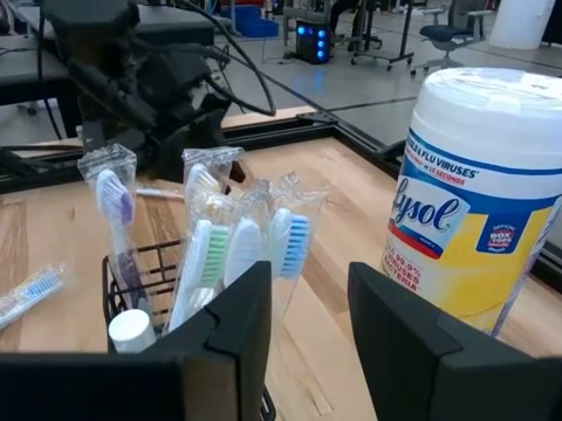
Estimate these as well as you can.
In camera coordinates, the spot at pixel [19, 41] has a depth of 1025 millimeters.
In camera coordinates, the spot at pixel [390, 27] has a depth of 5396 millimeters.
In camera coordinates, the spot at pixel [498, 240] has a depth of 239 millimeters.
